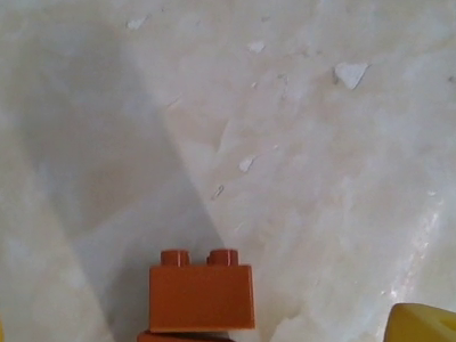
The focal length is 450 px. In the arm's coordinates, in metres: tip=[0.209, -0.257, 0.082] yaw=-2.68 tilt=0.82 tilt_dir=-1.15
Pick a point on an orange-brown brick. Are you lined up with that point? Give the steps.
Orange-brown brick: at (194, 299)
Where the gripper would land, going straight down: (185, 326)
Error right in the image ≈ 0.003 m
Error up in the image ≈ 0.008 m
Image right, in the arm's axes = (cos(yaw), sin(yaw)) = (cos(-2.68), sin(-2.68)) = (-0.895, -0.445)
Image up, in the arm's axes = (-sin(yaw), cos(yaw)) = (0.445, -0.895)
Move = error right × image right + error up × image up = 0.003 × (-0.895, -0.445) + 0.008 × (0.445, -0.895) = (0.001, -0.008) m
New position = tip + move = (0.209, -0.257) + (0.001, -0.008) = (0.210, -0.265) m
Length of the move = √(0.001² + (-0.008)²) = 0.008 m
Lined up (within 0.02 m)? 0.008 < 0.02, so yes
